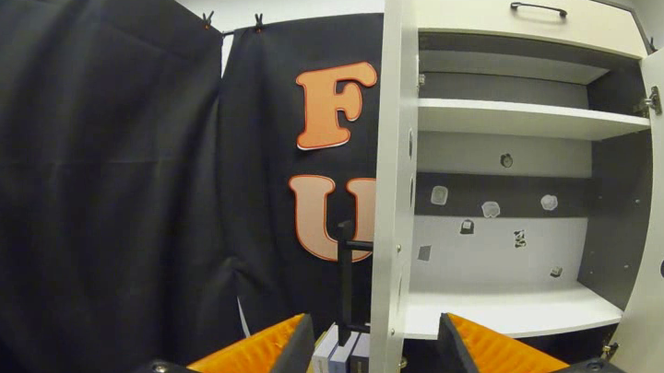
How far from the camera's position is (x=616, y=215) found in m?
0.44

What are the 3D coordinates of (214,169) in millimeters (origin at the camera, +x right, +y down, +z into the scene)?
(-420, -66, 991)

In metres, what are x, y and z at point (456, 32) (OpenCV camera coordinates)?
(0.216, -0.318, 0.431)

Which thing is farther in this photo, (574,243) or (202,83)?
(202,83)

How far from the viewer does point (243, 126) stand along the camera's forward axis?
1020 millimetres

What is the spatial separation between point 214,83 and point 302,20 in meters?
0.44

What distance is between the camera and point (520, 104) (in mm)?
389

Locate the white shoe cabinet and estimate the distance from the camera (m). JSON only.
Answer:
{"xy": [518, 120], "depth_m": 0.454}

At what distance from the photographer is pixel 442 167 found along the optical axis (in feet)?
2.33

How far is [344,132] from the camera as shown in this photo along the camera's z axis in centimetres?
96.2

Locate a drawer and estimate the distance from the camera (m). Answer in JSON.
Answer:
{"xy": [518, 14], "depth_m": 0.379}

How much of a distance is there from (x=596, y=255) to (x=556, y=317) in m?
0.25

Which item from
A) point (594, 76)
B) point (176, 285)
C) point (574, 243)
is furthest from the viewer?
point (176, 285)

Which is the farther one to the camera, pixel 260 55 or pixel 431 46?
pixel 260 55

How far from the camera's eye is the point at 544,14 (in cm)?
36.1

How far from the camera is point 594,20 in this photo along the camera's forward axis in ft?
1.05

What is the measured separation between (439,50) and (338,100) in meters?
0.47

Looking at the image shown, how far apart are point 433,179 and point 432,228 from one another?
0.484 feet

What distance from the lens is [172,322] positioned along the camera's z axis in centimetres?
75.6
